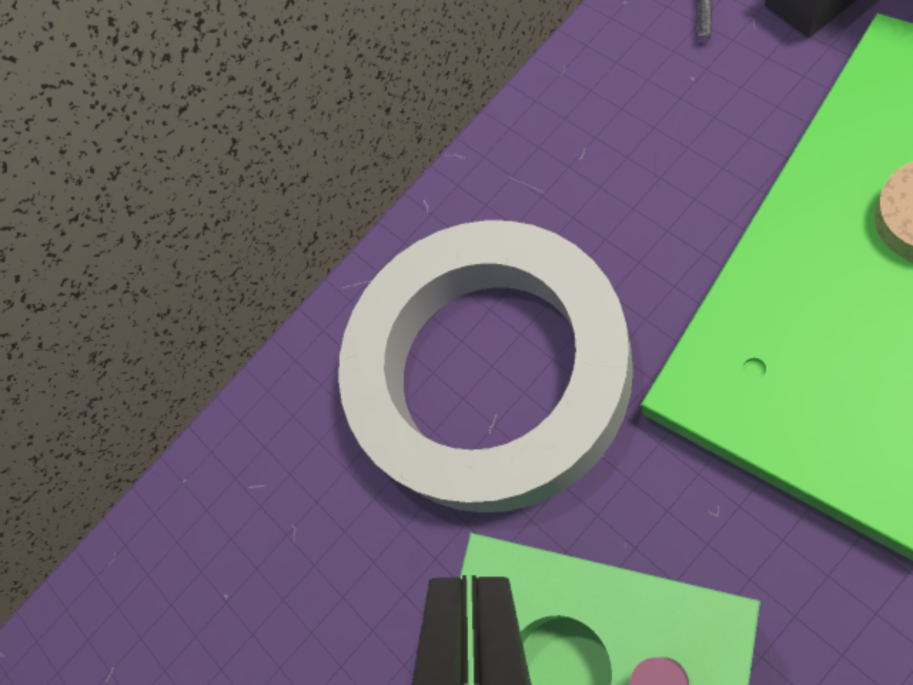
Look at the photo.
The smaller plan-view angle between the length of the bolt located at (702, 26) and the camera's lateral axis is 83°.
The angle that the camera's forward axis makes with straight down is 25°.
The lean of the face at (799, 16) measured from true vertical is 0°.
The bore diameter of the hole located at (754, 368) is 8 mm.
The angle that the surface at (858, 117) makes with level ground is 0°.
